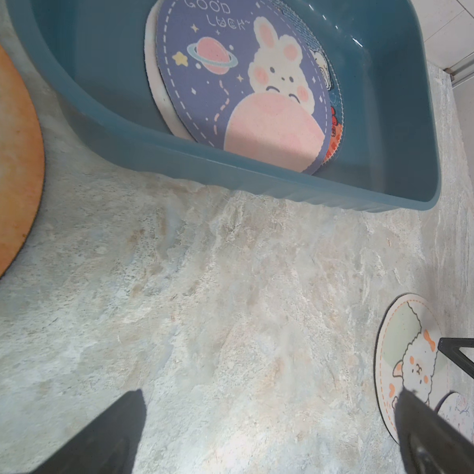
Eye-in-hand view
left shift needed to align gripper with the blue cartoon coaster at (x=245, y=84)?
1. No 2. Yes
2
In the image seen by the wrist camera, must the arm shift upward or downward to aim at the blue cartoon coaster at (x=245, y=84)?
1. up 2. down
1
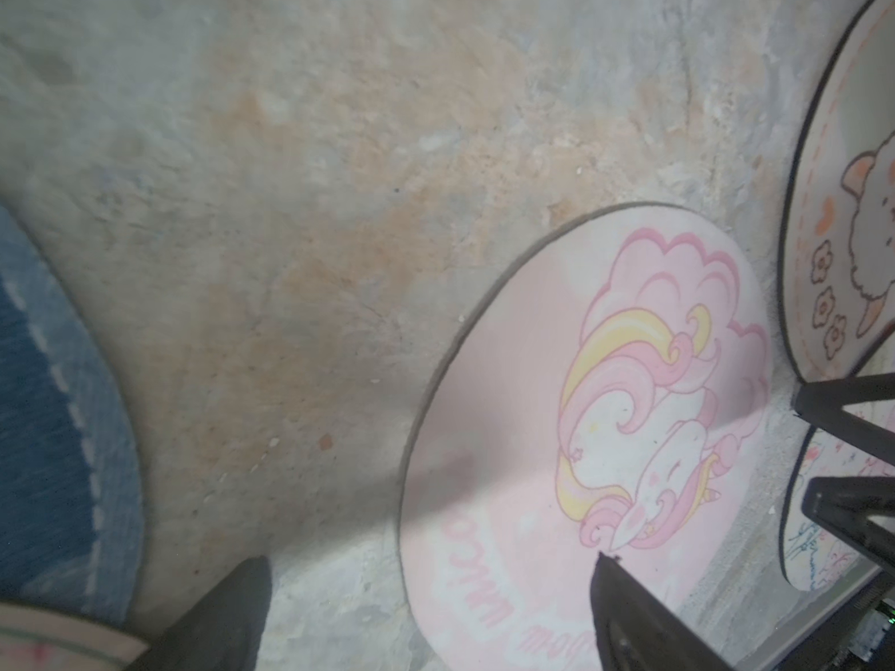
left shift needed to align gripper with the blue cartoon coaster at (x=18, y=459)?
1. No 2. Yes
2
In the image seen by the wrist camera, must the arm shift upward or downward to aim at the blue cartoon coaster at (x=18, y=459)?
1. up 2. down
1
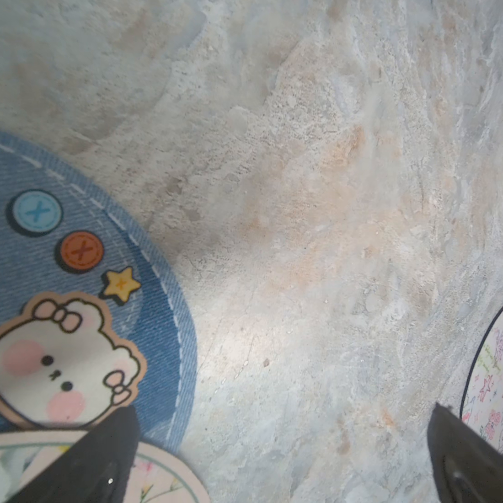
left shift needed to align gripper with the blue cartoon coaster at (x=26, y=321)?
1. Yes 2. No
1
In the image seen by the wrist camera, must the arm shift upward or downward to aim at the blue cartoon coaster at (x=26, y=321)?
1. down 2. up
2
